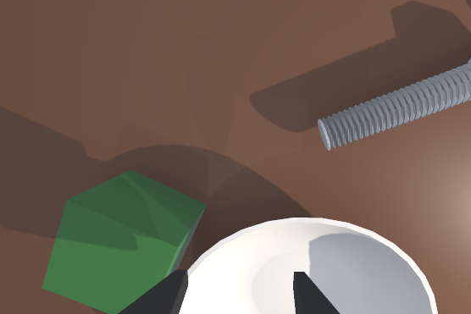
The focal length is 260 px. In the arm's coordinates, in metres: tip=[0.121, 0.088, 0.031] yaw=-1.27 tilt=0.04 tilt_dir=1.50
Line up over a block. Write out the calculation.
Block: at (120, 241)
Going straight down, the gripper lands at: (249, 234)
Error right in the image ~ -0.062 m
Error up in the image ~ 0.009 m (measured parallel to the ground, though from here the point appears below the landing spot)
Image right, in the arm's axes = (cos(yaw), sin(yaw)) = (cos(-1.27), sin(-1.27)) = (0.296, -0.955)
Image up, in the arm's axes = (-sin(yaw), cos(yaw)) = (0.955, 0.296)
Move = error right * image right + error up * image up = -0.062 * (0.296, -0.955) + 0.009 * (0.955, 0.296) = (-0.010, 0.062) m
Goal = tip + move = (0.121, 0.088) + (-0.010, 0.062) = (0.111, 0.150) m
Length of the move = sqrt((-0.010)**2 + 0.062**2) = 0.063 m
Lined up before the move (within 0.02 m)? 0.063 >= 0.02, so no
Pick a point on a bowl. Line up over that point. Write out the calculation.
Bowl: at (257, 302)
Going straight down, the gripper lands at: (249, 234)
Error right in the image ~ 0.005 m
Error up in the image ~ -0.073 m
Image right, in the arm's axes = (cos(yaw), sin(yaw)) = (cos(-1.27), sin(-1.27)) = (0.296, -0.955)
Image up, in the arm's axes = (-sin(yaw), cos(yaw)) = (0.955, 0.296)
Move = error right * image right + error up * image up = 0.005 * (0.296, -0.955) + (-0.073) * (0.955, 0.296) = (-0.068, -0.026) m
Goal = tip + move = (0.121, 0.088) + (-0.068, -0.026) = (0.053, 0.062) m
Length of the move = sqrt((-0.068)**2 + (-0.026)**2) = 0.073 m
Lined up before the move (within 0.02 m)? 0.073 >= 0.02, so no
